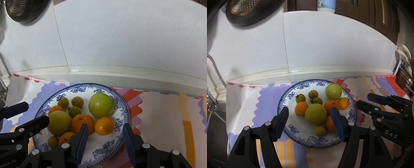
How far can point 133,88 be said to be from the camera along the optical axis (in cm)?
25.3

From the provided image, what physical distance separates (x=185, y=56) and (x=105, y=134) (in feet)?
0.769

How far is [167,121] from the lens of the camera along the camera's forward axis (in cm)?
17.4

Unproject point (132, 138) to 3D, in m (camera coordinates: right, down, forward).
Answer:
(0.025, 0.045, 0.076)

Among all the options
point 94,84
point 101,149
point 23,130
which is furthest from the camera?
point 94,84

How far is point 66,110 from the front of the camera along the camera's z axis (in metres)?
0.228

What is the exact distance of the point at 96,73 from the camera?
0.888 feet

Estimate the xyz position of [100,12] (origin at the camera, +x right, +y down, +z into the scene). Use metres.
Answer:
(-0.008, -0.151, 0.180)

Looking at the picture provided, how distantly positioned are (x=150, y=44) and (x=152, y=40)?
1.1 centimetres

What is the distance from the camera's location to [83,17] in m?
0.194

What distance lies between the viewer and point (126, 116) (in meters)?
0.188

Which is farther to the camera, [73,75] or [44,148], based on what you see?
[73,75]

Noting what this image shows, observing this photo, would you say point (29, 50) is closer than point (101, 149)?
No

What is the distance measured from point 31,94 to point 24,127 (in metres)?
0.291

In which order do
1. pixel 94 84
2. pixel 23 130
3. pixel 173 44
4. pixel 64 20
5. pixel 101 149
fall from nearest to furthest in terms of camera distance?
pixel 23 130 → pixel 101 149 → pixel 173 44 → pixel 64 20 → pixel 94 84

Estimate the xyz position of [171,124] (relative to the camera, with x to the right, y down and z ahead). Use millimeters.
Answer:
(138, 78, 167)

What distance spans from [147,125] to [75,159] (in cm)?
16.0

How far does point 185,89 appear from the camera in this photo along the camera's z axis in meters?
0.203

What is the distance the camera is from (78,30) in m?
0.219

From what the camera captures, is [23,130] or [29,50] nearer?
[23,130]

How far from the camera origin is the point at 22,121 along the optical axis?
217 millimetres

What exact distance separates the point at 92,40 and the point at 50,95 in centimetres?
19.6

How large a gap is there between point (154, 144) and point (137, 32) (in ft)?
0.708
